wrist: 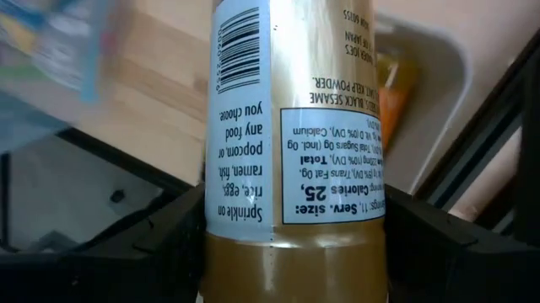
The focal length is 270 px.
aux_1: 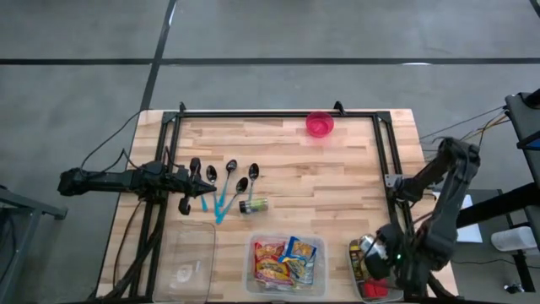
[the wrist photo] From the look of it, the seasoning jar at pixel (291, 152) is 7 centimeters from the camera.
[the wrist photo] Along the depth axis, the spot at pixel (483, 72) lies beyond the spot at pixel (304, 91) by 13 centimeters.
